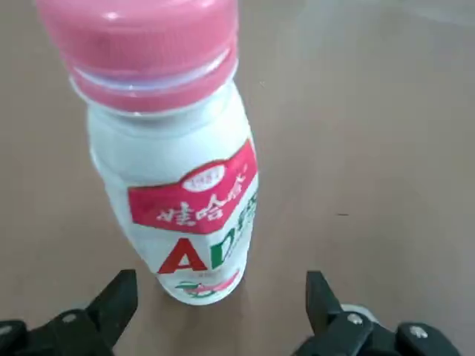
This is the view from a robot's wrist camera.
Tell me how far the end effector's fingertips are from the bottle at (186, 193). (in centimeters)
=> 8.7
